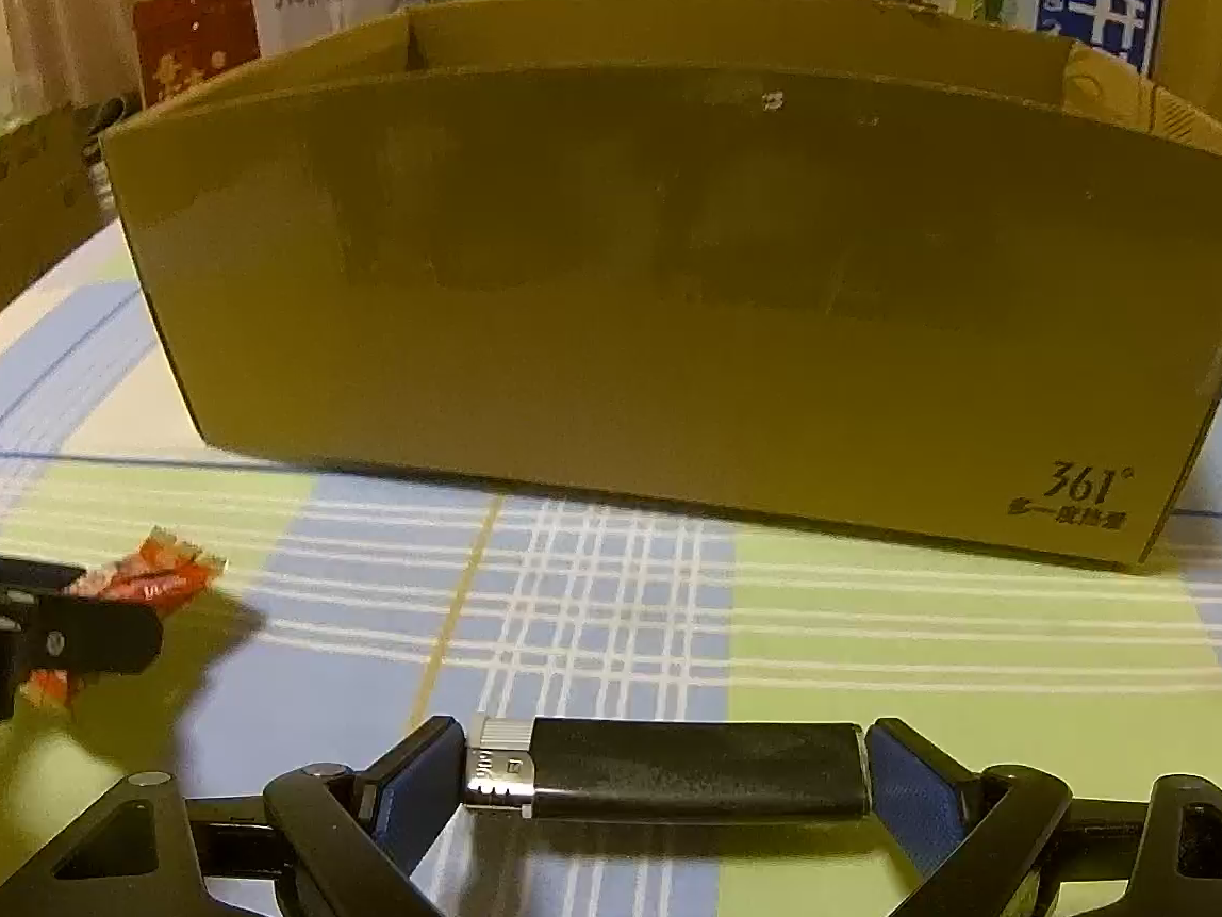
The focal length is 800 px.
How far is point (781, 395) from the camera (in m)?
0.20
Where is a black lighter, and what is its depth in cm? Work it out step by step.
Pixel: (669, 768)
Opposite edges: (468, 768), (867, 775)
Size in the image = √((867 - 468)² + (775 - 768)²) = 399 px
Real size ≈ 7.0 cm
Distance from the camera = focal length × real size / size in the image = 800 × 7.0 / 399 = 14.0 cm
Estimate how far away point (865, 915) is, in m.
0.15
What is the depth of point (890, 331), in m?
0.18
